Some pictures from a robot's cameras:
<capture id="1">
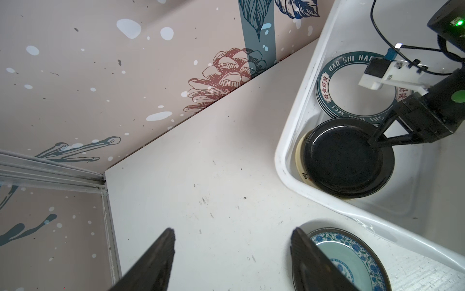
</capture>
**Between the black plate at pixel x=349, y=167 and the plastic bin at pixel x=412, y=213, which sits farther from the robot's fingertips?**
The plastic bin

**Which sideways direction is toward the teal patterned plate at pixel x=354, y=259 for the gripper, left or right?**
Right

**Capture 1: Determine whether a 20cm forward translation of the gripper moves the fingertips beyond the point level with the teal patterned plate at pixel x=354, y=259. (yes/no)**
Yes

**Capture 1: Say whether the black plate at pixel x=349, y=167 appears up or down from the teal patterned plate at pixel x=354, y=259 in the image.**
Up

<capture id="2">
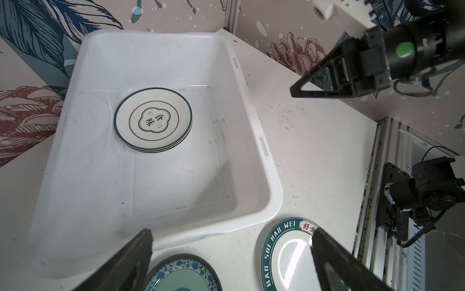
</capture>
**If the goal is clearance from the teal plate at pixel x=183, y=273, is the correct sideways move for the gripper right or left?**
Right

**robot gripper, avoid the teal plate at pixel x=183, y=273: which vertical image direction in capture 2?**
Up

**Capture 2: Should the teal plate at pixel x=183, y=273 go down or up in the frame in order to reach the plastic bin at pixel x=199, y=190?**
Up

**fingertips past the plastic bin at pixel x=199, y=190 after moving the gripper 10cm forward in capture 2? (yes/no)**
No

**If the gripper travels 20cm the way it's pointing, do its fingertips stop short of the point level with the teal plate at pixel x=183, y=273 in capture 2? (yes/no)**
No

